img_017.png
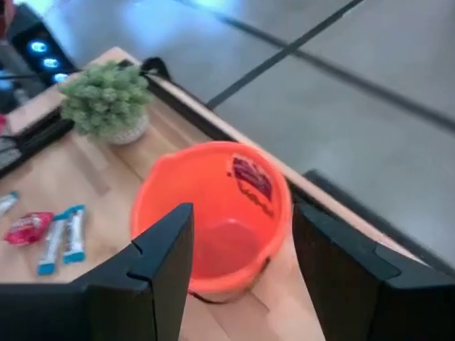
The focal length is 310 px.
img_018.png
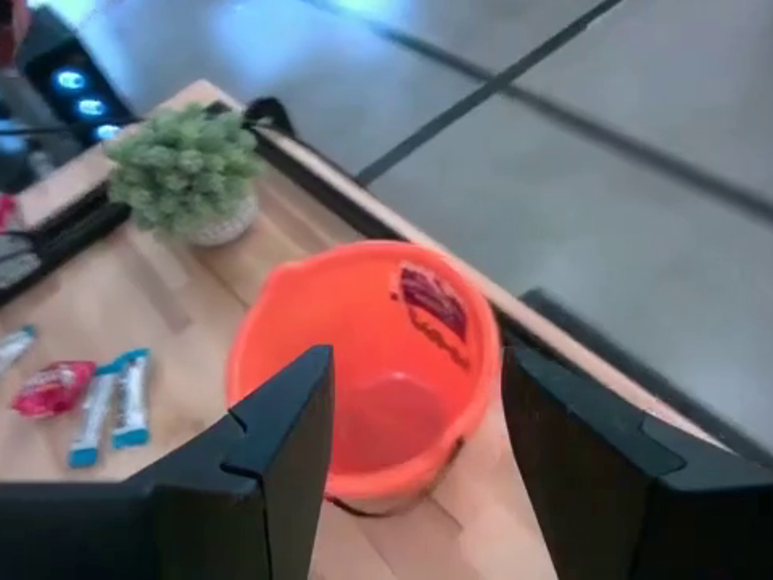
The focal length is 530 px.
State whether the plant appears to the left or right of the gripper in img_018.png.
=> left
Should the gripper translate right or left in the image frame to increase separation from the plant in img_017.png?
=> right
